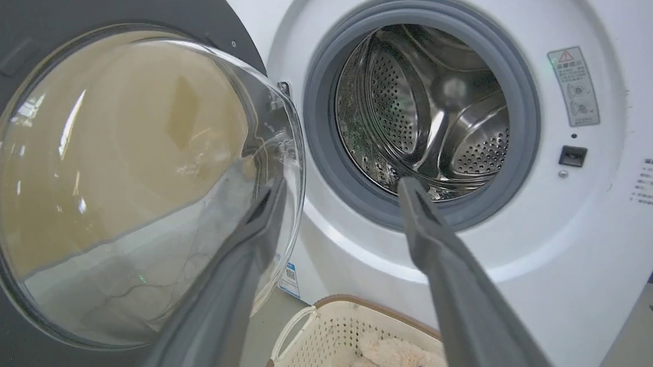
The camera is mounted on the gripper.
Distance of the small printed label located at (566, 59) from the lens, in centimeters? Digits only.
27.2

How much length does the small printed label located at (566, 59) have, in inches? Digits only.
3.1

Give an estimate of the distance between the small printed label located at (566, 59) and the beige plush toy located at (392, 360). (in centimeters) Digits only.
46.9

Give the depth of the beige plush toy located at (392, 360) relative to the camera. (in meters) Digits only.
0.446

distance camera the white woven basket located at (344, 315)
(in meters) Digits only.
0.555

